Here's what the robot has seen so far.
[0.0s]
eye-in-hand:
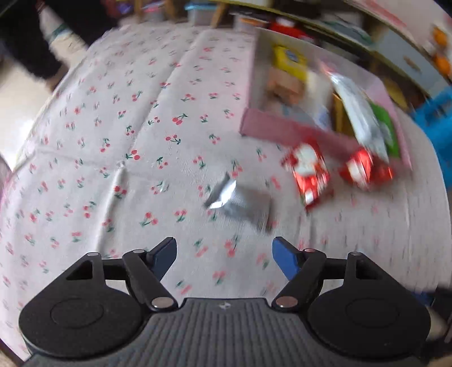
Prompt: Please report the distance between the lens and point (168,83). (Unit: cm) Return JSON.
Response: {"estimate_cm": 22.7}

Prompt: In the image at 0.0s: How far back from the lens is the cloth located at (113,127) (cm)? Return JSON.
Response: {"estimate_cm": 19.9}

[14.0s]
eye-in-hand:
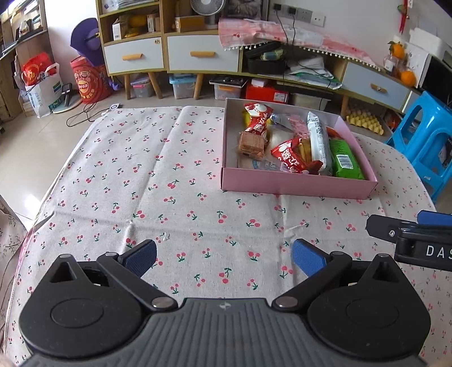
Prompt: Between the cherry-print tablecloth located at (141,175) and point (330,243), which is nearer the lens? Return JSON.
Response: {"estimate": "point (330,243)"}

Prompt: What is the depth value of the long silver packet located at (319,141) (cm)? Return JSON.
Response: {"estimate_cm": 29.8}

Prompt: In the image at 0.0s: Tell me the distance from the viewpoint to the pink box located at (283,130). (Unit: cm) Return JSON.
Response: {"estimate_cm": 19.4}

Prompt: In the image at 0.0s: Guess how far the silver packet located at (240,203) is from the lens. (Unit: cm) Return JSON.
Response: {"estimate_cm": 18.6}

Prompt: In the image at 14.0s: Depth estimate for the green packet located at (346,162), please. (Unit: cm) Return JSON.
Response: {"estimate_cm": 28.7}

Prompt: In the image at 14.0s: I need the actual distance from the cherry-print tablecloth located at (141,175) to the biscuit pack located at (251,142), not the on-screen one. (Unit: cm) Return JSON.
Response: {"estimate_cm": 17.4}

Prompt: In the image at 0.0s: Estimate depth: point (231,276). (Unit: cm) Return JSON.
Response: {"estimate_cm": 16.4}

